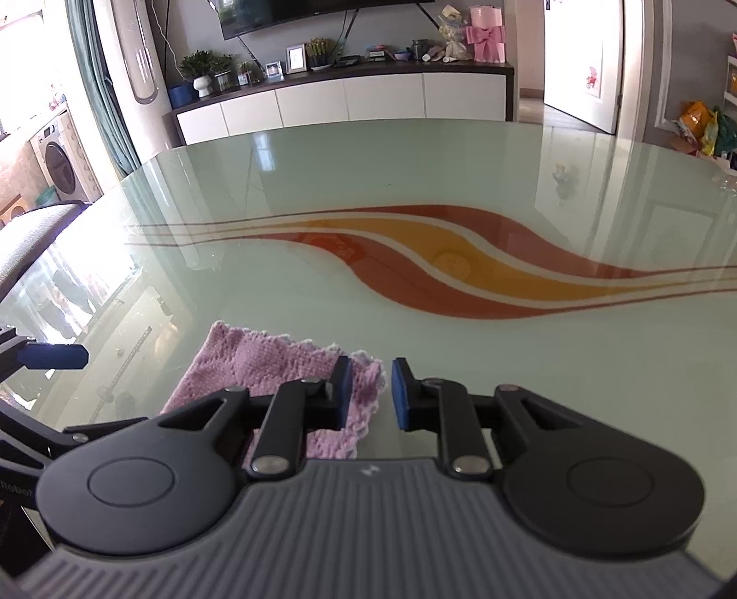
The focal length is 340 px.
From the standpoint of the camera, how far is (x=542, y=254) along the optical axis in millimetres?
239

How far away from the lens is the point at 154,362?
206 mm

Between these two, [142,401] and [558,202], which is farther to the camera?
[558,202]

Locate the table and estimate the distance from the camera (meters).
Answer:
[460,184], 0.330 meters

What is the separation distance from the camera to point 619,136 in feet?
5.395

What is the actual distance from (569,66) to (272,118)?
211.0 cm

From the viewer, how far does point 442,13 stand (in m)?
1.260

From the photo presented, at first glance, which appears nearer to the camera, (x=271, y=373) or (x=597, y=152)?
(x=271, y=373)

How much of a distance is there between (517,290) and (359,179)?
221mm

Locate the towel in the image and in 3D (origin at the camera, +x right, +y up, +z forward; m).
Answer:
(258,368), at (-0.060, -0.042, 0.168)

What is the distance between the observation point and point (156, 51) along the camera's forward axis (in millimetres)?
1520

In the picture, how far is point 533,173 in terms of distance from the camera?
1.109 ft

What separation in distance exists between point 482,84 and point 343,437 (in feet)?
5.182

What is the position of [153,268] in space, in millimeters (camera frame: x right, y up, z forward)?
(-222, 20, 293)

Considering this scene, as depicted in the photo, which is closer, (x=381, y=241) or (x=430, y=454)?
(x=430, y=454)

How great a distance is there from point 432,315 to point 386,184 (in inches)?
7.33

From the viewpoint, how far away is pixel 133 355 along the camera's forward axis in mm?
212

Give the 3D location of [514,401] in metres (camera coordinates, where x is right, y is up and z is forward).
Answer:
(0.036, -0.029, 0.079)

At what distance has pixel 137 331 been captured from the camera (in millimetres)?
231
